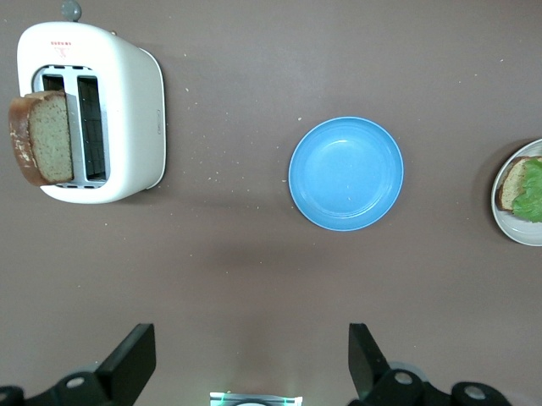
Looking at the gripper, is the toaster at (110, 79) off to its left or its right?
left
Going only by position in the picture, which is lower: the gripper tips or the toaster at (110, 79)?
the gripper tips
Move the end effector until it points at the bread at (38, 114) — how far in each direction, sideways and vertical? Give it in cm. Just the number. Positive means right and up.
[-24.6, 14.5]
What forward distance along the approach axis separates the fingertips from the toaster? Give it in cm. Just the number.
24.9
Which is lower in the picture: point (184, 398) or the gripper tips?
point (184, 398)
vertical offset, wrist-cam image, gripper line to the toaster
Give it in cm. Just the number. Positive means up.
19.5
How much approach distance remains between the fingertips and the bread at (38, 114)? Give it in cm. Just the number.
20.3
